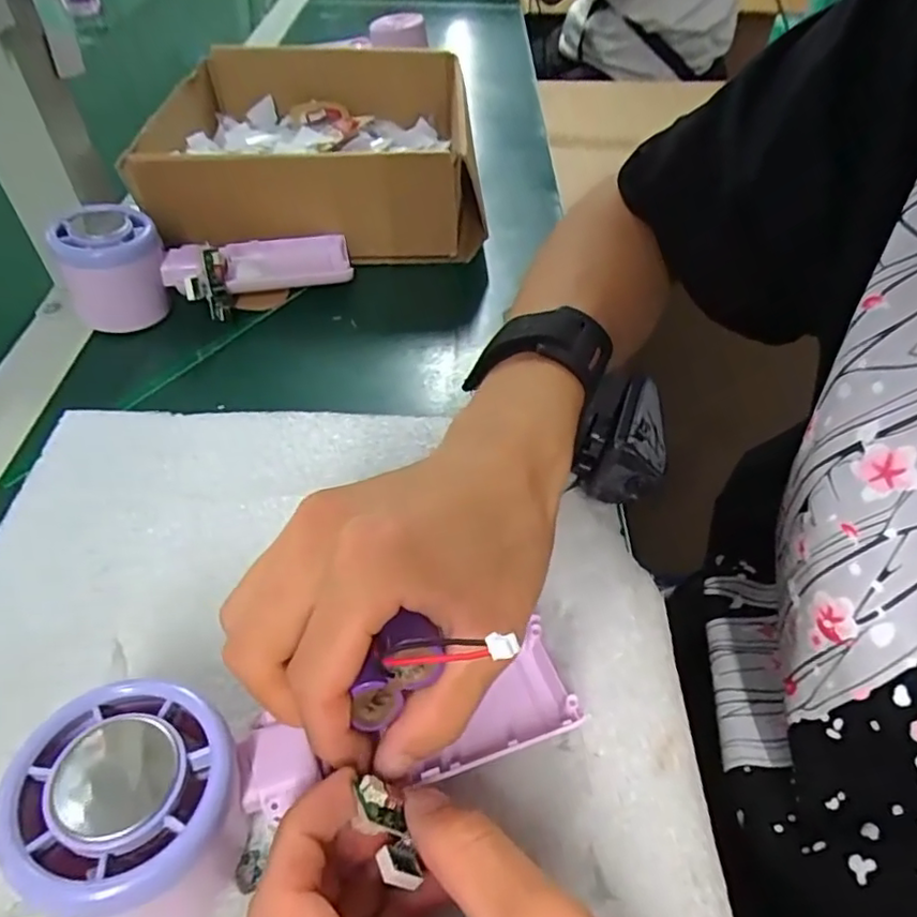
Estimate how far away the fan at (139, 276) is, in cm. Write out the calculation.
Opposite edges: (59, 268), (354, 270)
True size ≈ 17.8 cm
Size in the image = √((354 - 59)² + (270 - 268)²) = 295 px
Focal length ≈ 640 px
Depth = focal length × true size / size in the image = 640 × 17.8 / 295 = 38.6 cm
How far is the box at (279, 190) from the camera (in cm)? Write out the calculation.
Opposite edges: (118, 163), (479, 172)
True size ≈ 27.4 cm
Size in the image = √((479 - 118)² + (172 - 163)²) = 361 px
Depth = focal length × true size / size in the image = 640 × 27.4 / 361 = 48.6 cm
